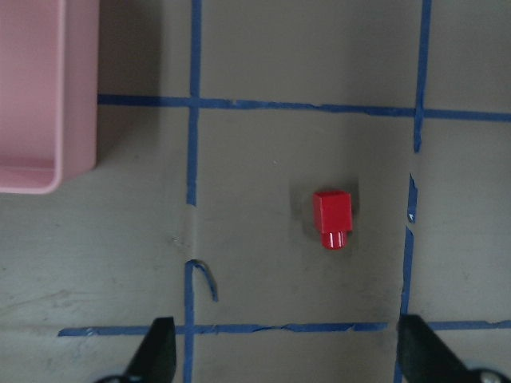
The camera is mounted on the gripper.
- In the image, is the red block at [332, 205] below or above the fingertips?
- Above.
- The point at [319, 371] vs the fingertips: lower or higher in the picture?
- Lower.
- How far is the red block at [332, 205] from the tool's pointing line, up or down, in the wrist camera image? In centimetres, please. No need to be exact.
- 2 cm up.
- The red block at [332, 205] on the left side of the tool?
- No.
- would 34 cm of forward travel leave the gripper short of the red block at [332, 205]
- No.
